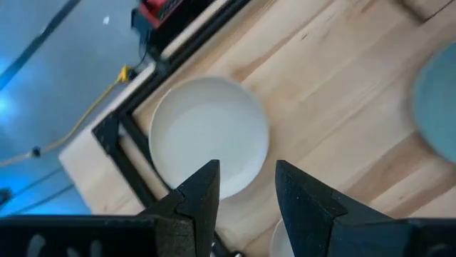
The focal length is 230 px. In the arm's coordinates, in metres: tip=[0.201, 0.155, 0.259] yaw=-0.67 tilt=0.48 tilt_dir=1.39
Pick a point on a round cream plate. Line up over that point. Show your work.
Round cream plate: at (209, 135)
Where the gripper would land: (277, 154)
Gap right in the picture ≈ -0.114 m
Gap up in the picture ≈ 0.031 m
Picture right, in the arm's axes = (cos(yaw), sin(yaw)) = (cos(-0.67), sin(-0.67)) = (0.784, -0.621)
Picture up, in the arm's axes = (-sin(yaw), cos(yaw)) = (0.621, 0.784)
Move = gap right × picture right + gap up × picture up = -0.114 × (0.784, -0.621) + 0.031 × (0.621, 0.784) = (-0.070, 0.095) m
Target = tip + move = (0.201, 0.155) + (-0.070, 0.095) = (0.131, 0.250) m
Length of the move = √((-0.070)² + 0.095²) = 0.118 m
Lined up before moving (within 0.02 m)? 0.118 ≥ 0.02, so no
